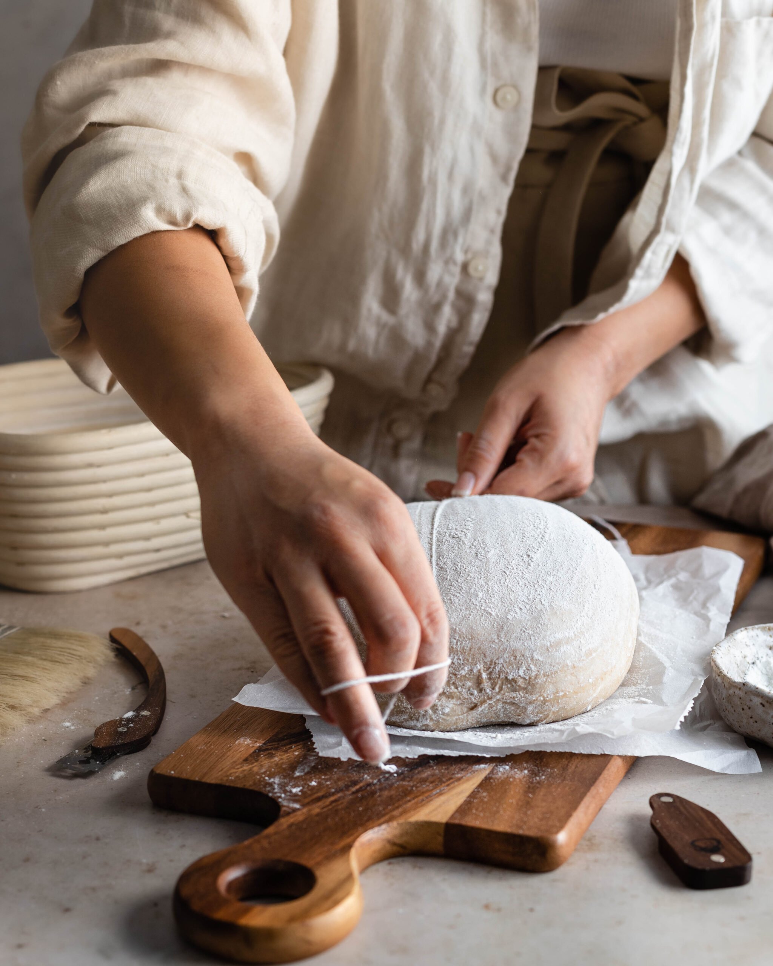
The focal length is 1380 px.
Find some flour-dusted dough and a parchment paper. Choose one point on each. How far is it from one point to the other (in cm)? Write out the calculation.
Flour-dusted dough: at (523, 613), depth ≈ 78.5 cm
Parchment paper: at (629, 710), depth ≈ 79.1 cm
Difference in the image plane ≈ 8.3 cm
Depth difference = 79.1 − 78.5 = 0.6 cm
Straight-line distance = √(difference in the image plane² + depth difference²) = √(8.3² + 0.6²) = 8.3 cm
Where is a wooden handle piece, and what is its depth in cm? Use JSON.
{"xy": [145, 712], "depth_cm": 80.9}
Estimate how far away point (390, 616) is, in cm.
63.8
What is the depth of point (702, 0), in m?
0.973
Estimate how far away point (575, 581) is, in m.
0.805
